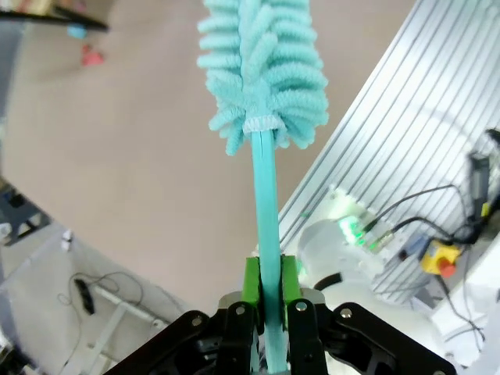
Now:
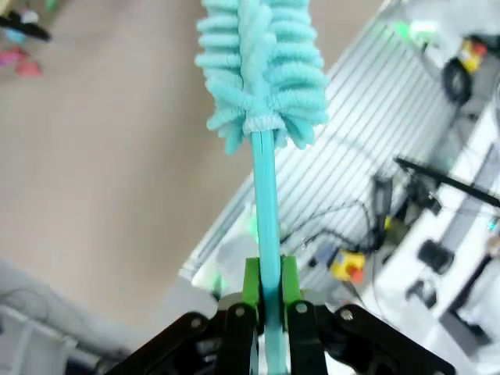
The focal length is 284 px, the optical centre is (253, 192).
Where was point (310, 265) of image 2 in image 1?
[401, 256]
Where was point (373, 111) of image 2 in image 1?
[461, 79]
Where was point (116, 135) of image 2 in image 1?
[179, 111]
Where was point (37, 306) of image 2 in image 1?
[131, 289]
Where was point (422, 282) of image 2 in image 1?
out of view
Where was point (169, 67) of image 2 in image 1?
hidden
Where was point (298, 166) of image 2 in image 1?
[384, 142]
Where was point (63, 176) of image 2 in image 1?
[132, 154]
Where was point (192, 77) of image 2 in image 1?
hidden
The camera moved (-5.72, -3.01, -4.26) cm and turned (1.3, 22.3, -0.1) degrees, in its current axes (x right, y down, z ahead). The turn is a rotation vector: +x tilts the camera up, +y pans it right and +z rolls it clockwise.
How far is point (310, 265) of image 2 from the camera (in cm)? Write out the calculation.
In image 1: (401, 256)
Lens distortion: too large to triangulate
Estimated depth ≈ 74.7 cm
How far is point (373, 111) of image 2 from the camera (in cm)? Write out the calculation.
In image 1: (461, 79)
Lens distortion: too large to triangulate
Estimated depth ≈ 65.2 cm
